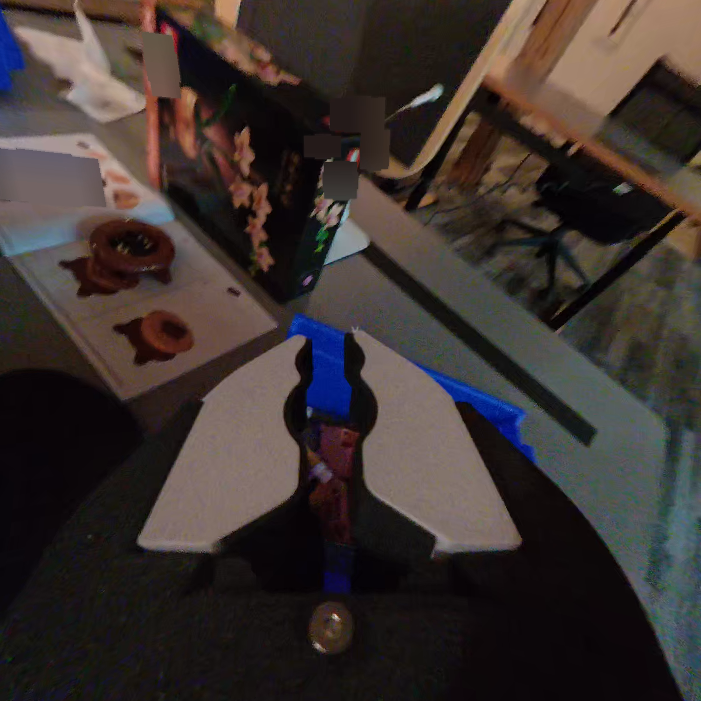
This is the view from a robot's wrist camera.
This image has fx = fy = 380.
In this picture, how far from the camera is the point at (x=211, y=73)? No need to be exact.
The point at (x=211, y=73) sits 14 in from the camera.

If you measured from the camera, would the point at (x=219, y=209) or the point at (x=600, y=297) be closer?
Of the point at (x=600, y=297) and the point at (x=219, y=209), the one nearer the lens is the point at (x=219, y=209).

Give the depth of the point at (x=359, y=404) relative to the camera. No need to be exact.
The depth of the point at (x=359, y=404) is 4 in.

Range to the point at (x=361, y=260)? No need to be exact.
Seen from the camera, the point at (x=361, y=260) lies at a depth of 22 in.

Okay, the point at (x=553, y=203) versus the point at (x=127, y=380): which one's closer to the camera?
Of the two, the point at (x=553, y=203) and the point at (x=127, y=380), the one nearest the camera is the point at (x=127, y=380).

